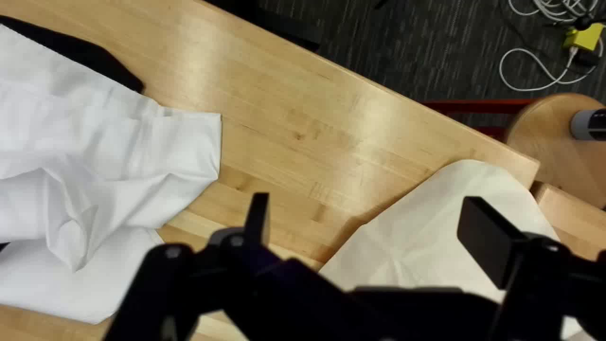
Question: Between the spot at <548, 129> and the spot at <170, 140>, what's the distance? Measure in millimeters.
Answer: About 854 mm.

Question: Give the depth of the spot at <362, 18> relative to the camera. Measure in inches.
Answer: About 53.4 in.

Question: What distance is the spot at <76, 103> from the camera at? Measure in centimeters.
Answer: About 39.9 cm.

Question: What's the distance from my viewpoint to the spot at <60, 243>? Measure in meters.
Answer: About 0.382 m.

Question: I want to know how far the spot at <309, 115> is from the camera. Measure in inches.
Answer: About 18.1 in.

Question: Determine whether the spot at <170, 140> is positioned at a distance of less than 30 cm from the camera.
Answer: Nope.

